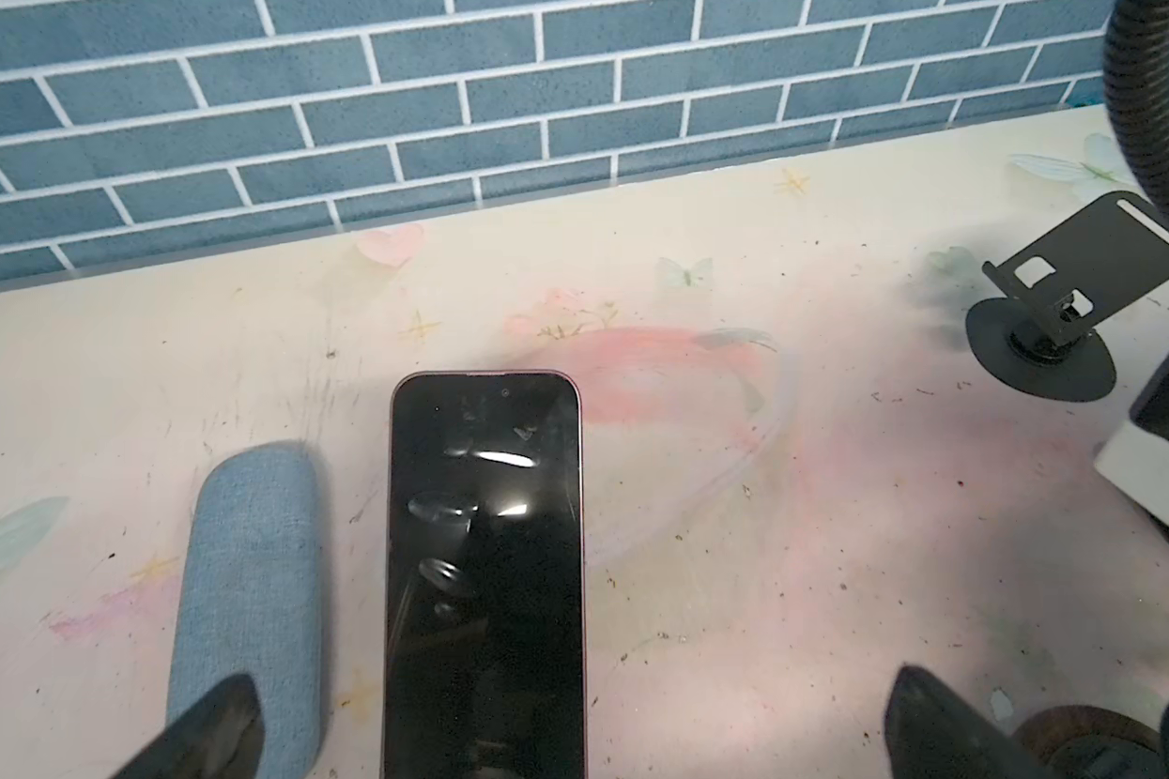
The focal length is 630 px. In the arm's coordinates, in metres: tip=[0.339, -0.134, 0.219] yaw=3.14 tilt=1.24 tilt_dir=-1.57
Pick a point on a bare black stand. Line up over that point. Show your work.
Bare black stand: at (1105, 257)
Where the gripper would land: below the picture
Gap right in the picture ≈ 0.304 m
Gap up in the picture ≈ 0.240 m
Picture right, in the arm's axes = (cos(yaw), sin(yaw)) = (cos(3.14), sin(3.14)) = (-1.000, 0.002)
Picture up, in the arm's axes = (-sin(yaw), cos(yaw)) = (-0.002, -1.000)
Move = gap right × picture right + gap up × picture up = 0.304 × (-1.000, 0.002) + 0.240 × (-0.002, -1.000) = (-0.304, -0.239) m
Target = tip + move = (0.339, -0.134) + (-0.304, -0.239) = (0.035, -0.373) m
Length of the move = √((-0.304)² + (-0.239)²) = 0.387 m
Already lined up (within 0.02 m)? 0.387 ≥ 0.02, so no
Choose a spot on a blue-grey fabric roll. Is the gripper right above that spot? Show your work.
Blue-grey fabric roll: at (253, 573)
Where the gripper would land: below the picture
Gap right in the picture ≈ -0.147 m
Gap up in the picture ≈ 0.107 m
Picture right, in the arm's axes = (cos(yaw), sin(yaw)) = (cos(3.14), sin(3.14)) = (-1.000, 0.002)
Picture up, in the arm's axes = (-sin(yaw), cos(yaw)) = (-0.002, -1.000)
Move = gap right × picture right + gap up × picture up = -0.147 × (-1.000, 0.002) + 0.107 × (-0.002, -1.000) = (0.147, -0.107) m
Target = tip + move = (0.339, -0.134) + (0.147, -0.107) = (0.486, -0.241) m
Length of the move = √(0.147² + (-0.107)²) = 0.182 m
Lined up (within 0.02 m)? 0.182 ≥ 0.02, so no
